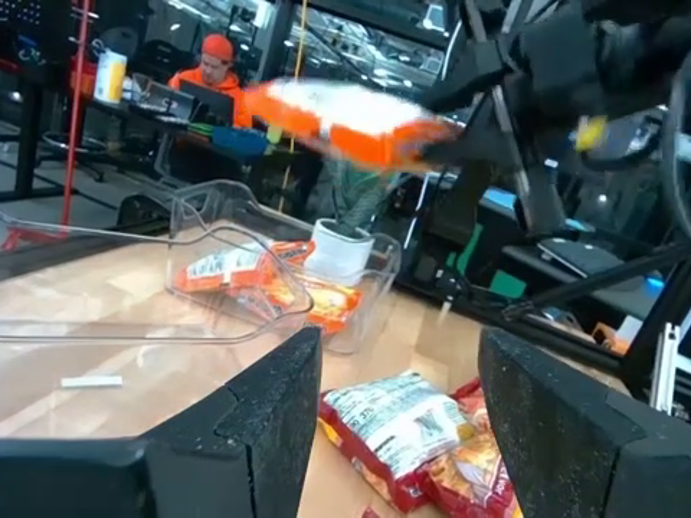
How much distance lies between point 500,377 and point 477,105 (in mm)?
282

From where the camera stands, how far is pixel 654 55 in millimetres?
261

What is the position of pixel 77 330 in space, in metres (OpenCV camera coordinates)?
(-0.229, 0.061, 0.400)

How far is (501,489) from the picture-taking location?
30.7cm

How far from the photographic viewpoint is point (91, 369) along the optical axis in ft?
1.187

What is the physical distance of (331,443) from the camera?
371mm

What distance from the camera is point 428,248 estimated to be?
2.466ft

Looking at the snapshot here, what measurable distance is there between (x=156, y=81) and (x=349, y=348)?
211.4 cm

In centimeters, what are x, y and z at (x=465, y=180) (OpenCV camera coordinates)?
(17.1, -11.1, 66.0)

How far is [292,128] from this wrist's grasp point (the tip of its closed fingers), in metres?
0.243

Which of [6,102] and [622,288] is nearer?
[622,288]

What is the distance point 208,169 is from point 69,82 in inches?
26.95

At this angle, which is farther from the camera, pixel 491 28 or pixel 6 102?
pixel 6 102

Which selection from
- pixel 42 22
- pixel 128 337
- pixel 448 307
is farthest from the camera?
pixel 42 22

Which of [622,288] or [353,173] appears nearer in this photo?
[353,173]

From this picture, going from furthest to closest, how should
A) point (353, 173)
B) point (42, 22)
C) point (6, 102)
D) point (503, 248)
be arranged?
1. point (6, 102)
2. point (42, 22)
3. point (503, 248)
4. point (353, 173)

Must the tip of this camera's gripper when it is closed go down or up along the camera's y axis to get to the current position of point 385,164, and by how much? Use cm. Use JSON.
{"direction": "up", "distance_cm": 8.0}

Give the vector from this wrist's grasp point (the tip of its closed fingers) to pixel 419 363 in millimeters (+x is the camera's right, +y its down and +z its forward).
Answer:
(76, 104, 444)

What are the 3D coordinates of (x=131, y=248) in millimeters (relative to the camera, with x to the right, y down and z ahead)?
(-267, -13, 587)

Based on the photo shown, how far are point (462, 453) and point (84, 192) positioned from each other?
3235 millimetres

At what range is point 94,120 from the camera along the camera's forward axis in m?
3.287

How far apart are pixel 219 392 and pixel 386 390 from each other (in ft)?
1.135

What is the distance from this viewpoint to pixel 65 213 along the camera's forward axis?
8.411ft

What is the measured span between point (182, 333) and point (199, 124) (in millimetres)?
1831

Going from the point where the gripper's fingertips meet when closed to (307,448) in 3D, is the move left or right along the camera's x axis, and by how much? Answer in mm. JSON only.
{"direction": "left", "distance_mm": 20}

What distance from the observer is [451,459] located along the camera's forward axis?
1.110 ft

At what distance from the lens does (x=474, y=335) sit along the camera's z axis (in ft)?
2.274
